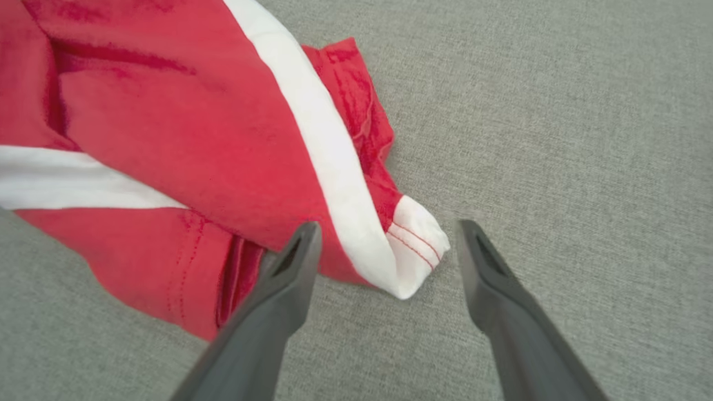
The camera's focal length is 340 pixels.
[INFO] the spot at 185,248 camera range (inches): 5.4
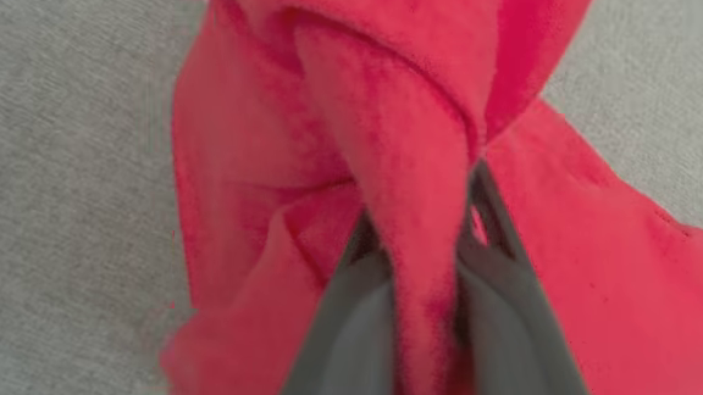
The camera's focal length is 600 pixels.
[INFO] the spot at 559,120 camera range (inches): 11.0
